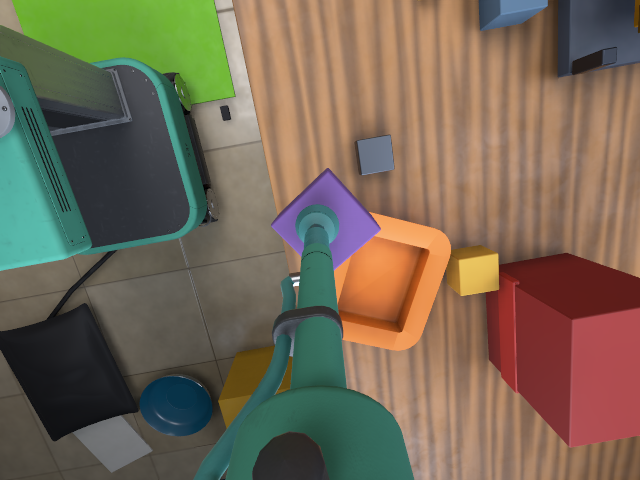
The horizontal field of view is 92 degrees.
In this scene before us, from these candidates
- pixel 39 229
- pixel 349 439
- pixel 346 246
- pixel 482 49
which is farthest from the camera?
pixel 39 229

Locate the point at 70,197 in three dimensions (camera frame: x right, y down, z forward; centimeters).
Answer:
(-44.3, -7.6, 55.3)

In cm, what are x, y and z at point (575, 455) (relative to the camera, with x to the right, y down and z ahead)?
(51.1, 43.1, 62.2)

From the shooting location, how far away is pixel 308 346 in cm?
10.4

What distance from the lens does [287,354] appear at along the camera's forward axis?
0.113m

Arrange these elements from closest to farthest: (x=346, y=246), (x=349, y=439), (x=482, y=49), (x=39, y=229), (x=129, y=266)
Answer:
1. (x=349, y=439)
2. (x=346, y=246)
3. (x=482, y=49)
4. (x=39, y=229)
5. (x=129, y=266)

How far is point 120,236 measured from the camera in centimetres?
100.6

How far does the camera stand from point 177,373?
1427mm

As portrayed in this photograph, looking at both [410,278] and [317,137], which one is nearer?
[317,137]

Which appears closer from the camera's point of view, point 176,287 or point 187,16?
point 187,16

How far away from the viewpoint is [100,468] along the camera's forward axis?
153.8 centimetres

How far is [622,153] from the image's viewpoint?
0.482 m

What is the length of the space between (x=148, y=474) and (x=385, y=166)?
1943mm

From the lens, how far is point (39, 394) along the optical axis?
1.263 meters

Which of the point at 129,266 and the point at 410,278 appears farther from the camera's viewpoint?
the point at 129,266

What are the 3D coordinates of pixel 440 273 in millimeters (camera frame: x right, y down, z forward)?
(186, 52, 481)

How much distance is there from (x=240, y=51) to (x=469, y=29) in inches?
36.79

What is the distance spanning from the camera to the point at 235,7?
417mm

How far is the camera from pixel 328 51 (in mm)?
434

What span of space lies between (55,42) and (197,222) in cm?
81.5

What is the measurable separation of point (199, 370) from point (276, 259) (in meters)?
0.645

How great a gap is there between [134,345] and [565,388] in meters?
1.539

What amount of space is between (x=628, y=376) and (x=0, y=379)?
6.997 feet
